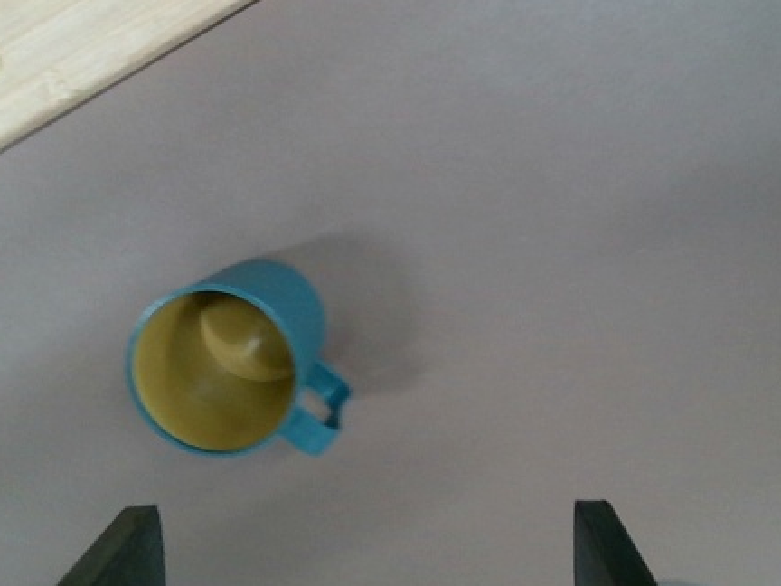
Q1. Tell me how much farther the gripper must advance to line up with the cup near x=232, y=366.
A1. Around 0.249 metres forward.

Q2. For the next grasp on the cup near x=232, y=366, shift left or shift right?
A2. The cup near x=232, y=366? left.

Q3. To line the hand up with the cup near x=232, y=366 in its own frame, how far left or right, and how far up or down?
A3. The gripper should go 0.095 metres left and 0.032 metres down.

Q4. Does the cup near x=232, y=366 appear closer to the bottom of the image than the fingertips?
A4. No.

